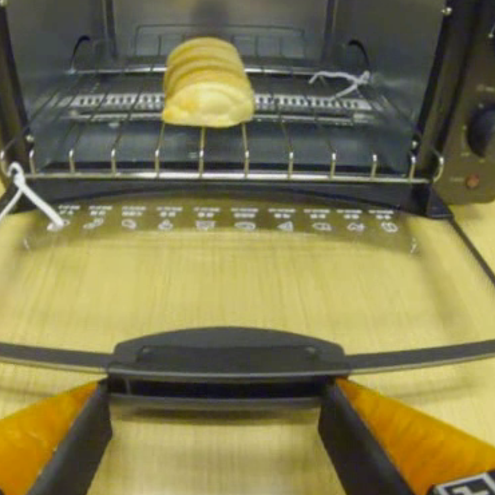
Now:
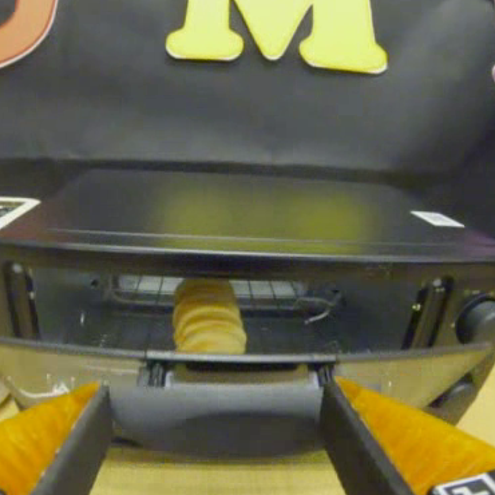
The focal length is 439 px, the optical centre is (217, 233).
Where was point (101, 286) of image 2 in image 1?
[89, 49]
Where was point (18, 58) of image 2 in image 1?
out of view
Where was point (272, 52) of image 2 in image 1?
out of view
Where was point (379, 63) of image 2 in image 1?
out of view
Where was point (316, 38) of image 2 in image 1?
out of view
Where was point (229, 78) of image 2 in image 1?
out of view
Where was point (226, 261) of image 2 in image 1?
out of view
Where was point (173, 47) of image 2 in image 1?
out of view
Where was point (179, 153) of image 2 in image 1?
out of view
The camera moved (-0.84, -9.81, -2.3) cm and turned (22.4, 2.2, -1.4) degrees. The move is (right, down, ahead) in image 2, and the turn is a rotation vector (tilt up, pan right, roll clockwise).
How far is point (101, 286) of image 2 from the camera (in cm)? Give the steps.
In image 1: (89, 49)
Lens distortion: too large to triangulate
Depth by eye ≈ 41.0 cm
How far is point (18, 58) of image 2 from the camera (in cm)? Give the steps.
In image 1: out of view, so can't triangulate
Depth by eye ≈ 56.1 cm
